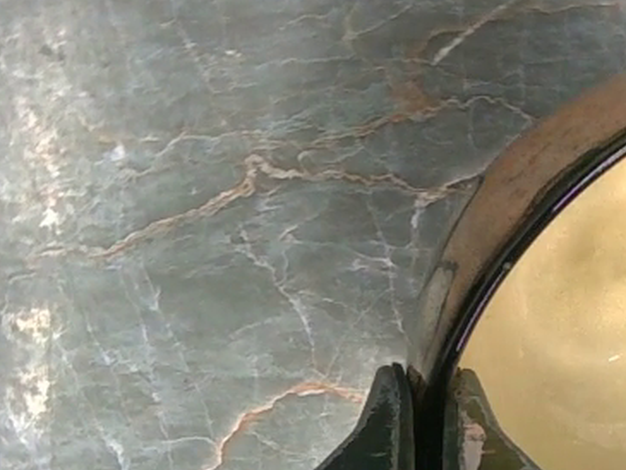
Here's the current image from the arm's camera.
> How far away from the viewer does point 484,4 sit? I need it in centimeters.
20.4
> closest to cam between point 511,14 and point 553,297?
point 553,297
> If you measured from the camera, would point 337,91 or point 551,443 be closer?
point 551,443
